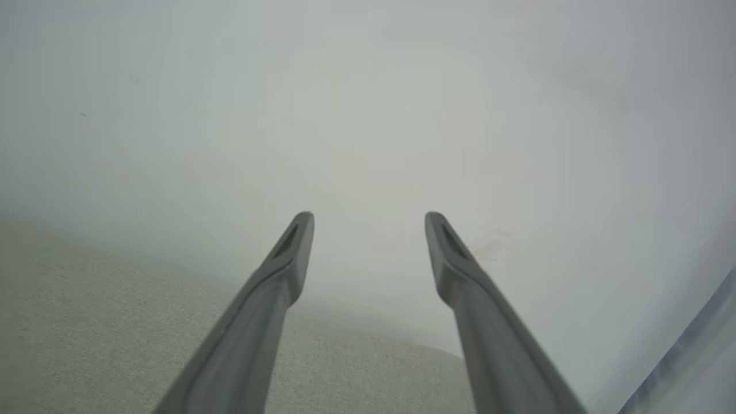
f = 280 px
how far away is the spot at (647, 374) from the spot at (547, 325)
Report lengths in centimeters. 29.5 cm
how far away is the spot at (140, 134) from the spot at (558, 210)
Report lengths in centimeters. 81.8 cm
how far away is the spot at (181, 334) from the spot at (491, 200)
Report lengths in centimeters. 52.7 cm
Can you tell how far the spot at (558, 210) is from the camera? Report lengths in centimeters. 53.2 cm
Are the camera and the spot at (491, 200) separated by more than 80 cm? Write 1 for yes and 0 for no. 0
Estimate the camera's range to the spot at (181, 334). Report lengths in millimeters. 322 mm
